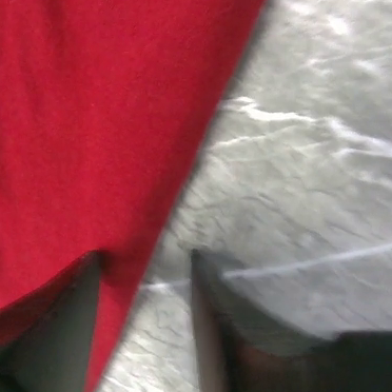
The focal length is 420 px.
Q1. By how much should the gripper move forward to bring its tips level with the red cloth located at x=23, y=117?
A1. 4.1 cm more.

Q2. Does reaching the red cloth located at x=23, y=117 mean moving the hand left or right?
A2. Looks like left.

